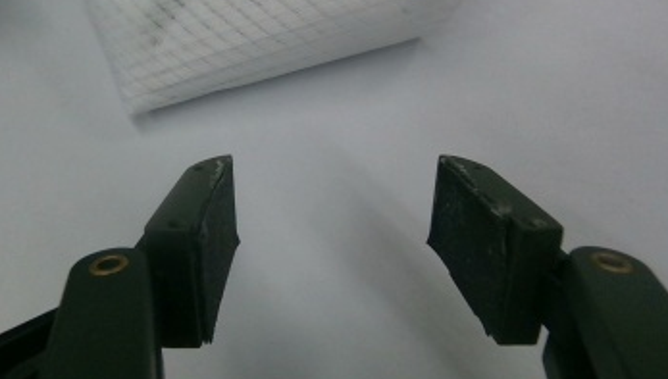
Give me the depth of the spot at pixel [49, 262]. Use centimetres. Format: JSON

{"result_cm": 15}

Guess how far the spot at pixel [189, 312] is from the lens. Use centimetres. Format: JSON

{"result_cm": 7}

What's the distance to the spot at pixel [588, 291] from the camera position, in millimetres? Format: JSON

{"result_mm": 64}

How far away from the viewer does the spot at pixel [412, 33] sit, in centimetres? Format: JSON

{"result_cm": 16}

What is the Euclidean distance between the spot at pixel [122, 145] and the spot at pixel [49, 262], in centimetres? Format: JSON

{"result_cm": 5}

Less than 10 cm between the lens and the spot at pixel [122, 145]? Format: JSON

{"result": false}

